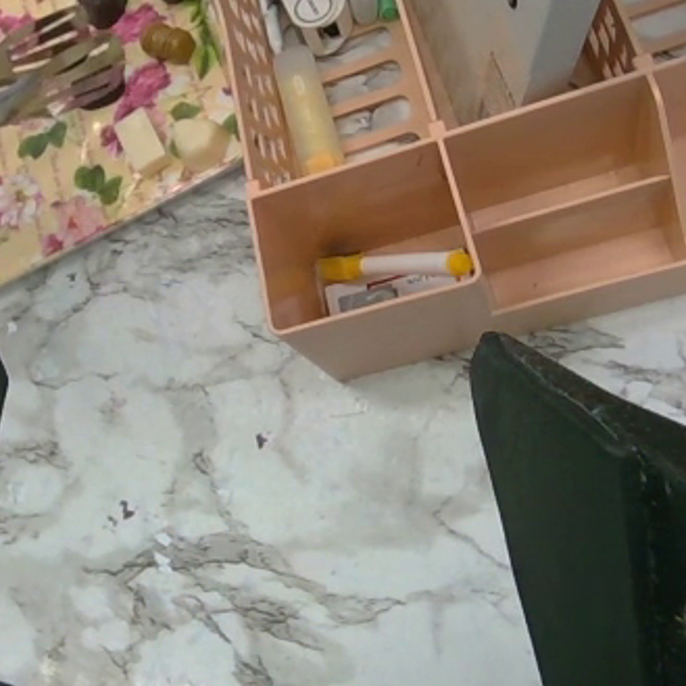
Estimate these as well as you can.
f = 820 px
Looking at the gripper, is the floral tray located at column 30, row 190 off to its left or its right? Left.
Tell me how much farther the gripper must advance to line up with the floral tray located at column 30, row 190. About 27.0 centimeters.
